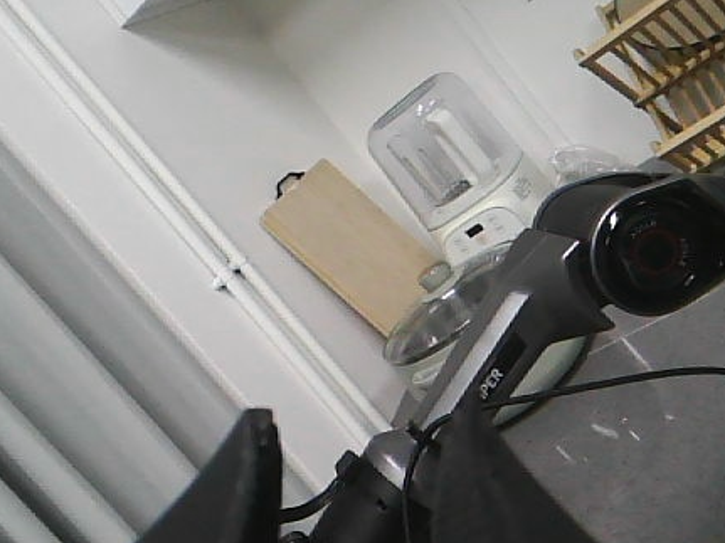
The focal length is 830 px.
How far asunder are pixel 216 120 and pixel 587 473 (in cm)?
79.1

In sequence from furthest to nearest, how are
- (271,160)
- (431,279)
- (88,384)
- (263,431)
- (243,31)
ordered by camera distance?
(243,31) > (271,160) > (431,279) > (88,384) > (263,431)

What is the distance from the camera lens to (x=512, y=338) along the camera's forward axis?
1.374 ft

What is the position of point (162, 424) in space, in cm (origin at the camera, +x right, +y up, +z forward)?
(-23.5, -17.9, 98.5)

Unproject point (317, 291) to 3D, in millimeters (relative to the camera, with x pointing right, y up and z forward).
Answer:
(-71, -31, 1293)

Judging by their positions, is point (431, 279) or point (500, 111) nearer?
point (431, 279)

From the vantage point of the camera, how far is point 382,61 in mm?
1503

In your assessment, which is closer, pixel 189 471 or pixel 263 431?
pixel 263 431

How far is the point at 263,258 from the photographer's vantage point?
123.3 cm

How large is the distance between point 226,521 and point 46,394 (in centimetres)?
87.9

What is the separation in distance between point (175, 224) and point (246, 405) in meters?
0.260

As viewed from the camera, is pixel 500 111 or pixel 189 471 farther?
pixel 500 111

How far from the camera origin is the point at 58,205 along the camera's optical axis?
0.999 meters

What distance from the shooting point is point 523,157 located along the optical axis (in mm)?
1346

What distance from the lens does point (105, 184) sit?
106.2 centimetres

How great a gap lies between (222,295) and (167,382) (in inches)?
6.64

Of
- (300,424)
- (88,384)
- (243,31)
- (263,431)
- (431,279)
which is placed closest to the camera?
(263,431)

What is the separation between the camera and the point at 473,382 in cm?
42.2

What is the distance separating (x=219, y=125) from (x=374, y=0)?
381 mm

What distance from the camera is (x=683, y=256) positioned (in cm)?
39.3

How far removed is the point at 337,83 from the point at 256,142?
0.266 metres

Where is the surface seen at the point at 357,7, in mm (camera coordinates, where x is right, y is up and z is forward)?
(-9, 474, 1471)

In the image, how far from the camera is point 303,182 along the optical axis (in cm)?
139.5
